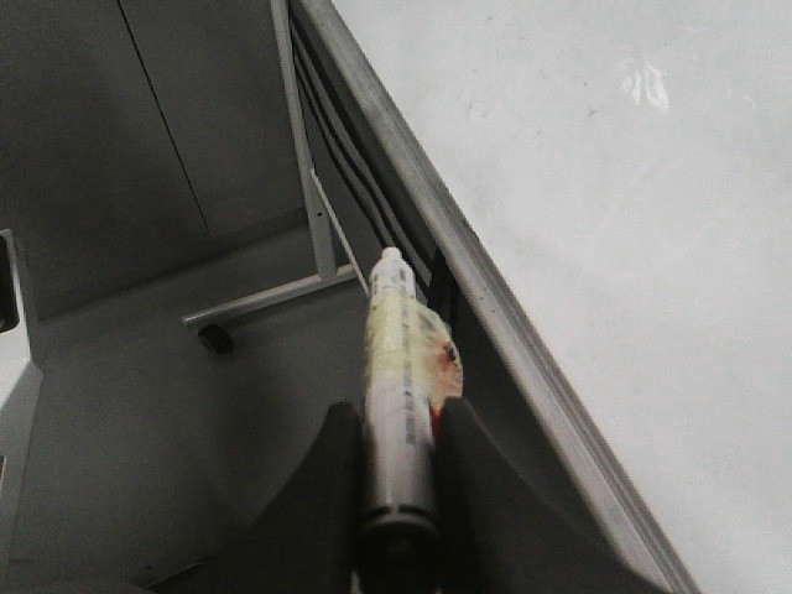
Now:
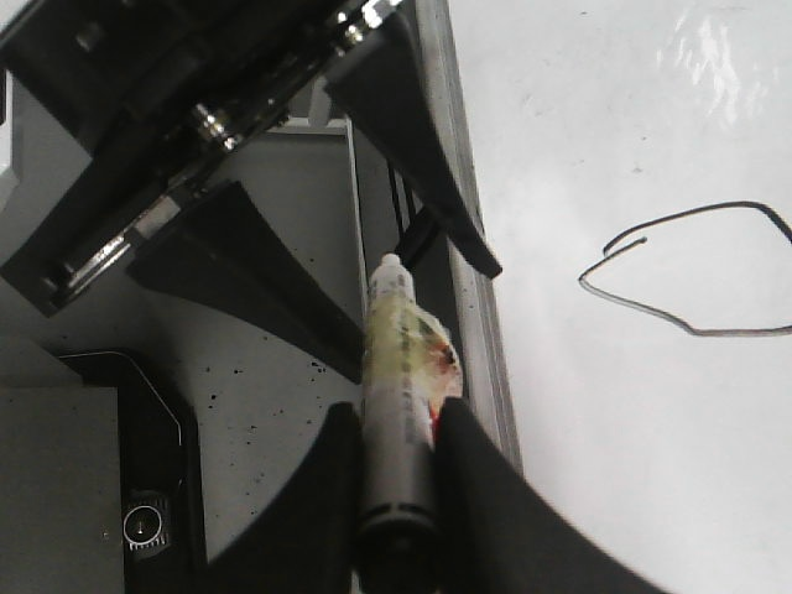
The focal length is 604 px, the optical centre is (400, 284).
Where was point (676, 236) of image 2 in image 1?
[654, 148]
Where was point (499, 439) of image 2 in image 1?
[572, 429]
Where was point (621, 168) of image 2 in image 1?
[577, 118]
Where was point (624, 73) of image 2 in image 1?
[544, 43]
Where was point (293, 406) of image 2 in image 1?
hidden
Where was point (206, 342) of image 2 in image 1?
hidden
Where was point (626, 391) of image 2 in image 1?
[676, 315]
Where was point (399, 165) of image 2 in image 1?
moved
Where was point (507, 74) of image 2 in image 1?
[446, 99]
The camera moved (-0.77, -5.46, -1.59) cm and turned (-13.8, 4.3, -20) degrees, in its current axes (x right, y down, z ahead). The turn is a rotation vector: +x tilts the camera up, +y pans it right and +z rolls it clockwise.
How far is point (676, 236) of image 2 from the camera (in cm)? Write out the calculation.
Match in image 1: (654, 148)
Lens distortion: small
Corrected for the turn = (654, 148) rotated by (13.8, -4.3, 20) degrees = (675, 88)
Parallax in y = 88 - 236 = -148 px
Pixels from centre = 88 - 284 = -196 px
Depth = (focal length * move down - pixels from centre * move ahead) / parallax = (604 * (-5.46) - (-196) * (-1.59)) / (-148) = (-3297.84 - 311.64) / (-148) = -3609.48 / (-148) = 24.4 cm
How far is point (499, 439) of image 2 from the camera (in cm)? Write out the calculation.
Match in image 1: (572, 429)
Lens distortion: small
Corrected for the turn = (572, 429) rotated by (13.8, -4.3, 20) degrees = (487, 322)
Parallax in y = 322 - 439 = -117 px
Pixels from centre = 322 - 284 = 38 px
Depth = (focal length * move down - pixels from centre * move ahead) / parallax = (604 * (-5.46) - 38 * (-1.59)) / (-117) = (-3297.84 - (-60.42)) / (-117) = -3237.42 / (-117) = 27.7 cm
